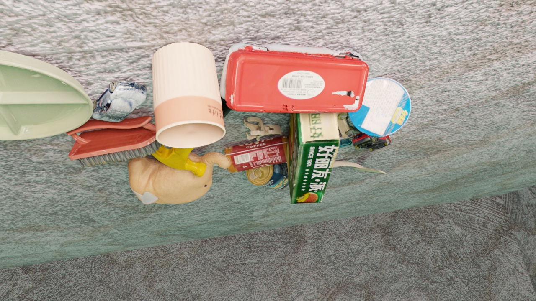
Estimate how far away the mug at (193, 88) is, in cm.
48.6
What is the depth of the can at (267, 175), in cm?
96.8
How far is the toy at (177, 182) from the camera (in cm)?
81.6
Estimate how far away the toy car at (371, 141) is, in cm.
87.3
